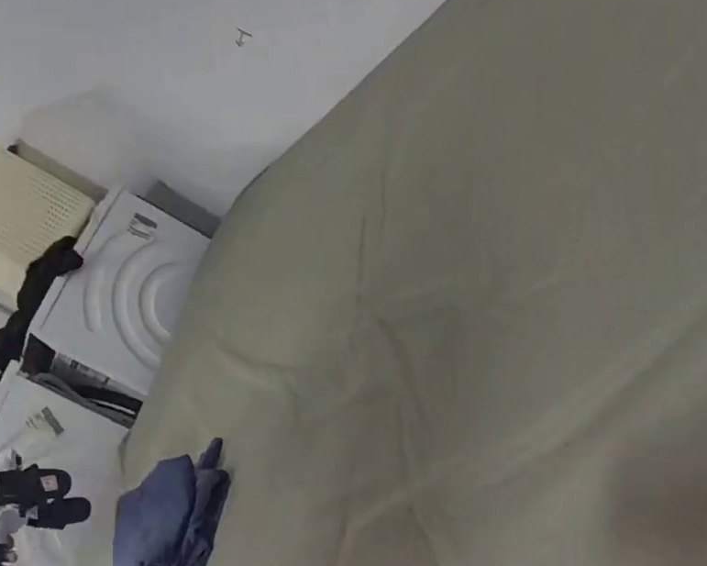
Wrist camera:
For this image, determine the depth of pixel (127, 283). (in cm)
In camera coordinates, pixel (127, 283) has a depth of 134.7 centimeters.

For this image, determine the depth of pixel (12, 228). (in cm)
In camera coordinates, pixel (12, 228) has a depth of 139.5 centimeters.

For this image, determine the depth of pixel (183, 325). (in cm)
In camera coordinates, pixel (183, 325) has a depth of 117.6 centimeters.

